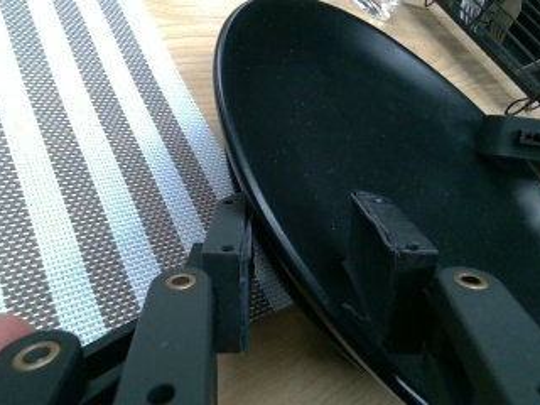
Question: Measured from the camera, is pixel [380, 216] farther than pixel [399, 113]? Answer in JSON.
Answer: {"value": false}

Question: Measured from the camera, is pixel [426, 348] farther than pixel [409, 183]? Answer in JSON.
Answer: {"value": false}

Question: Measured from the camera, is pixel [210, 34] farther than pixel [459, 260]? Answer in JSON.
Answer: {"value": true}

